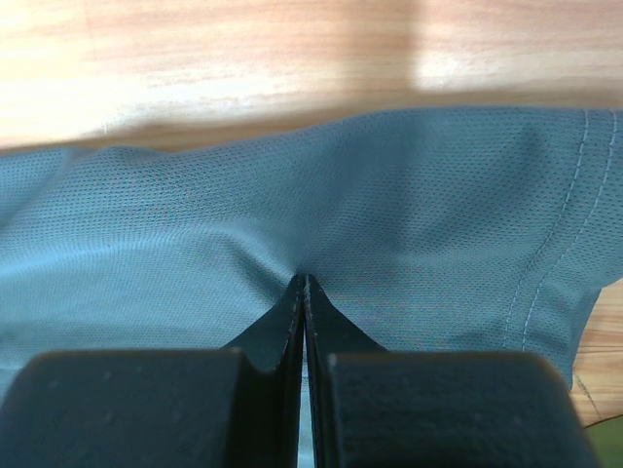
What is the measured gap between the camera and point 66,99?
0.124 metres

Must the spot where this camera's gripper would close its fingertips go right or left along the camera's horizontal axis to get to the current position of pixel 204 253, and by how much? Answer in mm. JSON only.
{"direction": "left", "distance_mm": 38}

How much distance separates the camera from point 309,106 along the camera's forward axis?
0.115 meters

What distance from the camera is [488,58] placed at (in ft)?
0.332

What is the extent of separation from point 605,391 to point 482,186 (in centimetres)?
12.1

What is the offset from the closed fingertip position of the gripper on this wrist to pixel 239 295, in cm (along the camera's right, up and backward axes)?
(-2.6, -0.6, -0.6)

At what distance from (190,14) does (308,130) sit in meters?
0.046

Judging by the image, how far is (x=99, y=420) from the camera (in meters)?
0.031

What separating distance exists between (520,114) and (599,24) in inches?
1.02

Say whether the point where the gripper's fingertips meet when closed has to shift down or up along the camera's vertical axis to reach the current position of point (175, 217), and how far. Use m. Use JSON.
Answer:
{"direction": "up", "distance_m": 0.025}

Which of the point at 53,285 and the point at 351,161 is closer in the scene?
the point at 351,161

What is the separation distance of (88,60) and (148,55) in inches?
0.81

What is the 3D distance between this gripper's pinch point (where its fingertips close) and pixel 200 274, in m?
0.042

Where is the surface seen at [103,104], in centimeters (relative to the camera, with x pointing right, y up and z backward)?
(-6.7, 4.2, -12.3)

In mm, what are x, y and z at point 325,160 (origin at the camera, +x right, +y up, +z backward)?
(6, 22, -118)

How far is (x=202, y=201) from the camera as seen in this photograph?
12.7cm

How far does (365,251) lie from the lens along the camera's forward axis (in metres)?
0.136

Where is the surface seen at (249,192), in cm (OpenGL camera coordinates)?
(-1.9, 1.3, -12.5)

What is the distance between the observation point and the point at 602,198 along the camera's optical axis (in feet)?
0.363

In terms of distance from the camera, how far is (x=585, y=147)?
10.6cm

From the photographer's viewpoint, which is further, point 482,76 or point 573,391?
point 573,391

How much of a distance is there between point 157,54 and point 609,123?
13.1cm

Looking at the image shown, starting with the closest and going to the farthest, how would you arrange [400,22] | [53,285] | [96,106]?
1. [400,22]
2. [96,106]
3. [53,285]

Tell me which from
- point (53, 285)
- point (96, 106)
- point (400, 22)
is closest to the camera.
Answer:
point (400, 22)

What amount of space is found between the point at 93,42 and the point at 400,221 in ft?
0.363

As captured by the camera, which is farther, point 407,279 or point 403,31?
point 407,279

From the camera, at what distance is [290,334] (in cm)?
8.8
